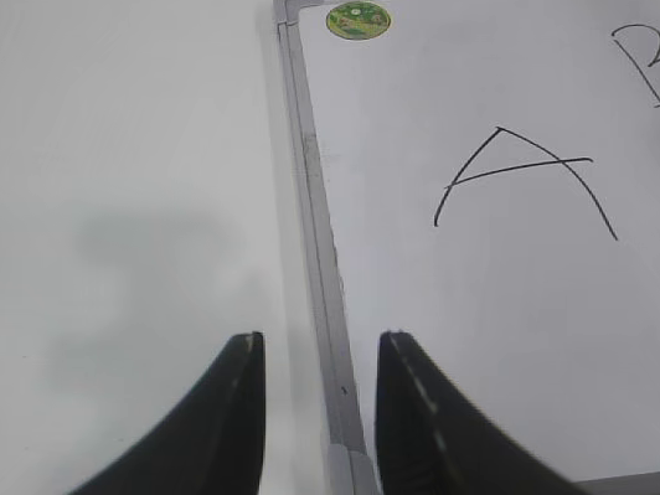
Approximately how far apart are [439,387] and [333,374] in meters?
0.260

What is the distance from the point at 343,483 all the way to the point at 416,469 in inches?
9.57

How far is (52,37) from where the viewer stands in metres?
0.547

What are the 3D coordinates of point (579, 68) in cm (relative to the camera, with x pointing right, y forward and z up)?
(20.7, 50.9, 14.8)

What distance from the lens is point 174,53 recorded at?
0.532 meters

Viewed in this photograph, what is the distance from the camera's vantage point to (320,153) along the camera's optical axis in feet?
1.491

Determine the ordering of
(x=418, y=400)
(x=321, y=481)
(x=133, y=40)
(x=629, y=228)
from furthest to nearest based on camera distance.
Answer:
(x=133, y=40) → (x=629, y=228) → (x=321, y=481) → (x=418, y=400)

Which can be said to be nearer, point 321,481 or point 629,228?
point 321,481

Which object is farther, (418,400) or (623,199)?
(623,199)

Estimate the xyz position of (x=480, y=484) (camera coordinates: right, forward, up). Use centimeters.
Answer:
(1.7, 7.2, -2.7)

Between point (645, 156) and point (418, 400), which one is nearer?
point (418, 400)

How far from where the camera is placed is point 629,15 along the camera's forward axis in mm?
554

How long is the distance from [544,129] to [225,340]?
286 millimetres

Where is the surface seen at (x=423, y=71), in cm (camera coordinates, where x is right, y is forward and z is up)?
(7.9, 51.0, 14.8)

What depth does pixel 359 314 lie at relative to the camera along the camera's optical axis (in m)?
0.374

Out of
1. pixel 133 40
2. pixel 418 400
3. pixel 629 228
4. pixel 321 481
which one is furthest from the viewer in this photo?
pixel 133 40

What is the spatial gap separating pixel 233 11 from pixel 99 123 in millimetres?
180

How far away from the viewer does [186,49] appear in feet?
1.761

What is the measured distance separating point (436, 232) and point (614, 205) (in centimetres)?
12.5

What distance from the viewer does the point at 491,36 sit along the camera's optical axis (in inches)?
21.14

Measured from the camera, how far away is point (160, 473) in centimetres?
7.3

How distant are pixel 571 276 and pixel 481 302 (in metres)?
0.061

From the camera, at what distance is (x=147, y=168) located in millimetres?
451
